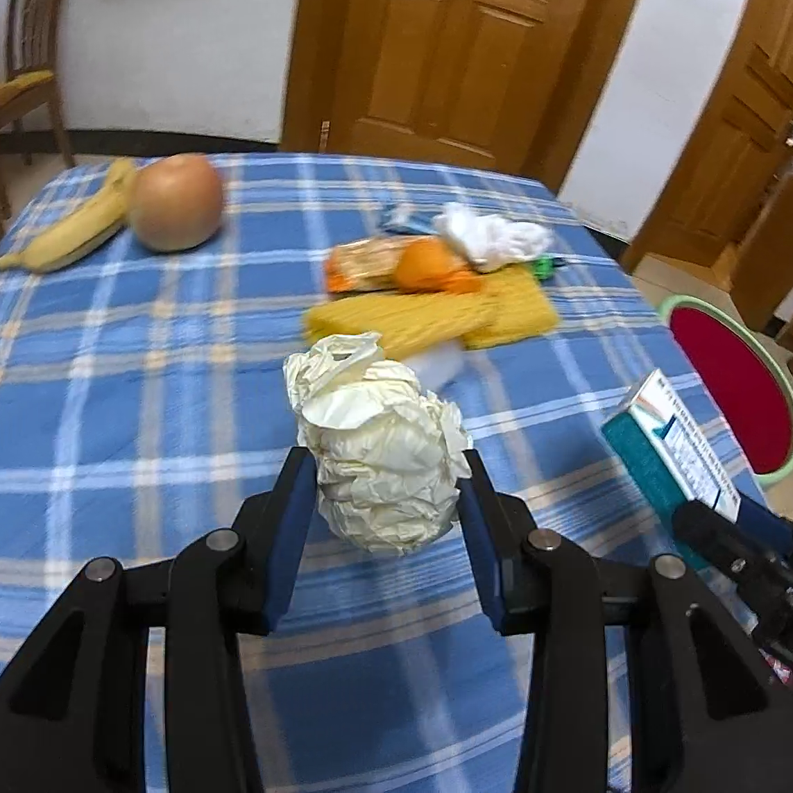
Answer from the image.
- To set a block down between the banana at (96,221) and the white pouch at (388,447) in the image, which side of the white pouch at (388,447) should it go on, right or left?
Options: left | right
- left
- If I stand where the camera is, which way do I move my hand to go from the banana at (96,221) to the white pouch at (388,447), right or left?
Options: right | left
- right
